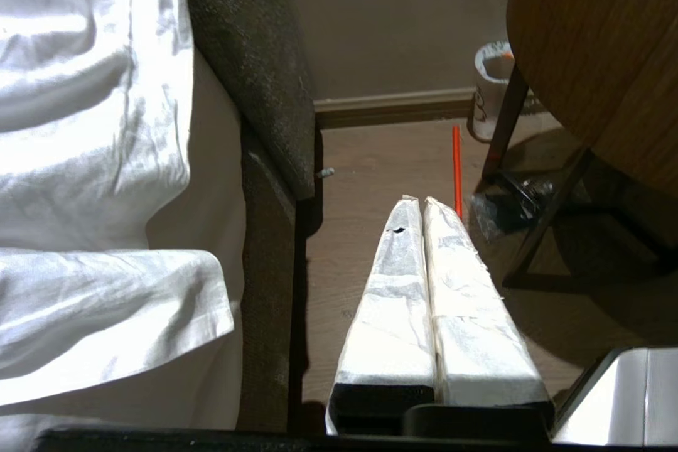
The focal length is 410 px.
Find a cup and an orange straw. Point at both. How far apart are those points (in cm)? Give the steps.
Cup: pixel (491, 88), depth ≈ 74.2 cm
Orange straw: pixel (457, 169), depth ≈ 87.9 cm
Offset in the image plane ≈ 13.4 cm
Depth offset = 87.9 - 74.2 = 13.7 cm
Distance = sqrt(offset in the image plane^2 + depth offset^2) = sqrt(13.4^2 + 13.7^2) = 19.2 cm
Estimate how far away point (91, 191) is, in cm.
20.5
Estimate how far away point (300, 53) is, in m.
0.678
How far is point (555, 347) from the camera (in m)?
0.708
